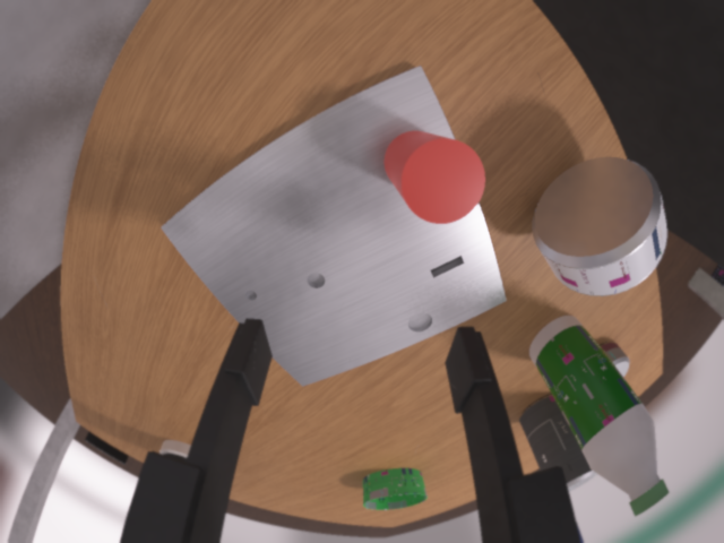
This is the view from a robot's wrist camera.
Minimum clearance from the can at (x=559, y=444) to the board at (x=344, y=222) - 19.6 centimeters
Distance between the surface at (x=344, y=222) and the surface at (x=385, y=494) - 37.5 centimeters
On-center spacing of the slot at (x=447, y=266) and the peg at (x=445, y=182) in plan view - 6.9 centimeters
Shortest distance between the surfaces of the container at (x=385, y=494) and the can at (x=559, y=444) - 16.7 centimeters
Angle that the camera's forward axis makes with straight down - 30 deg
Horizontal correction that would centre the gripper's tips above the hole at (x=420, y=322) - 7.3 centimeters
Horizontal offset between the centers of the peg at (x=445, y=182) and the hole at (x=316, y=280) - 9.2 centimeters
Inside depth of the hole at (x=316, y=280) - 0.5 centimeters
